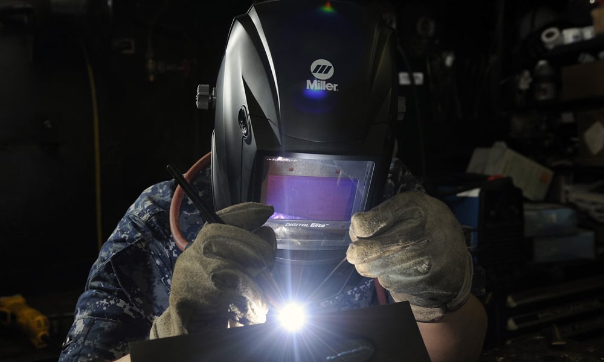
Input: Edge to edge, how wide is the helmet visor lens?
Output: 125 millimeters.
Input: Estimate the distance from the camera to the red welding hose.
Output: 759 millimeters.
